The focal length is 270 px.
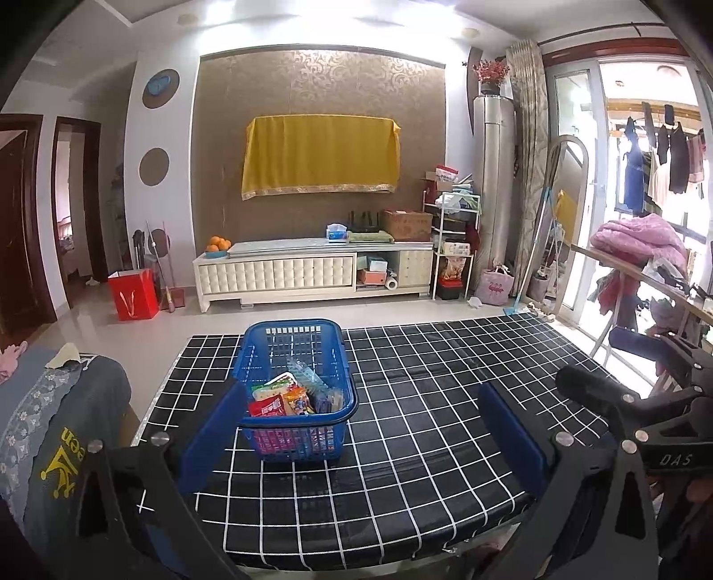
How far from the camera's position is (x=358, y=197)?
2036 millimetres

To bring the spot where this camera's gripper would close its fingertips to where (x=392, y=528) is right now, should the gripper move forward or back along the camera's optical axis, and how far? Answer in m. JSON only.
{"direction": "forward", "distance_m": 0.136}

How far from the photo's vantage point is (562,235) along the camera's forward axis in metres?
2.28

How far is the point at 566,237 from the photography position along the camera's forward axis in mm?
2229

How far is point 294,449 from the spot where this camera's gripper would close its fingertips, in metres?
0.29

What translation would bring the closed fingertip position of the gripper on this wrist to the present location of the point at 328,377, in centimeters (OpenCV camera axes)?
(-6.4, 12.4, 40.6)

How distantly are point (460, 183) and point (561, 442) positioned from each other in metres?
2.25

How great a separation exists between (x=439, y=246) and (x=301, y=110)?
4.860 feet

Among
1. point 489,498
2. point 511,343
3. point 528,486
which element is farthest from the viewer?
point 511,343

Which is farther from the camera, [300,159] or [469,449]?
[300,159]

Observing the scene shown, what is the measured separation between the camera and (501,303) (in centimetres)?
199.9

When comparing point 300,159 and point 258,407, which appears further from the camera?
point 300,159

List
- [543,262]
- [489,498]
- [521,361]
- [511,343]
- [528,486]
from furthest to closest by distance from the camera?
[543,262]
[511,343]
[521,361]
[489,498]
[528,486]

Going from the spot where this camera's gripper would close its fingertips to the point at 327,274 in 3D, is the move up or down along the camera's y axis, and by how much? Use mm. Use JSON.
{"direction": "up", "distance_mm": 205}

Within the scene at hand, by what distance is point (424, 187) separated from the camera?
2.11m

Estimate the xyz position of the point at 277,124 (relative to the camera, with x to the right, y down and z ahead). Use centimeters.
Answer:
(-60.2, -127.0, 162.8)

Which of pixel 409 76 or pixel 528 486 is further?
pixel 409 76

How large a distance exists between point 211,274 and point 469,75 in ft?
9.01

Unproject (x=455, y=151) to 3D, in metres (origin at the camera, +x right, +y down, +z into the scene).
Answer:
(0.826, -1.273, 2.019)

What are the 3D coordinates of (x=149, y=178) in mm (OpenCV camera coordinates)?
(-1692, -972, 1550)

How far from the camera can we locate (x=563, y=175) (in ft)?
6.11

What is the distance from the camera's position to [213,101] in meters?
1.48

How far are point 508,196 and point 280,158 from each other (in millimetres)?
1791

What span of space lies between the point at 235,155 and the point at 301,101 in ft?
2.15

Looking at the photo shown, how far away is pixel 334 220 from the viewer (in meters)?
2.07

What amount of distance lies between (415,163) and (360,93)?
74.4 cm

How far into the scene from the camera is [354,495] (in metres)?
0.32
